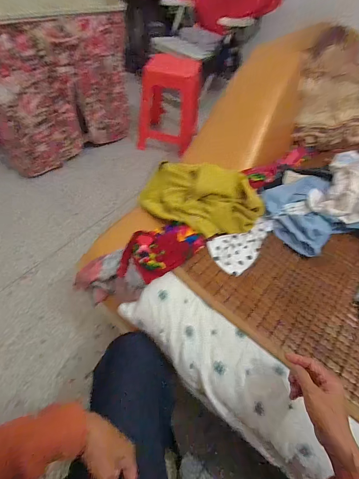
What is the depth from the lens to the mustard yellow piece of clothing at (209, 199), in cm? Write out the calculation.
Edge pixels: (155, 172), (262, 215)
Real size across the line of sight ≈ 32.2 cm
Size in pixels = √((262 − 155)² + (215 − 172)²) = 115 px
Focal length ≈ 250 px
Distance from the camera = focal length × real size / size in pixels = 250 × 32.2 / 115 = 70.0 cm
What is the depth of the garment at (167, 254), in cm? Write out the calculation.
Edge pixels: (117, 274), (193, 230)
Real size across the line of sight ≈ 21.6 cm
Size in pixels = √((193 − 117)² + (274 − 230)²) = 88 px
Distance from the camera = focal length × real size / size in pixels = 250 × 21.6 / 88 = 61.4 cm
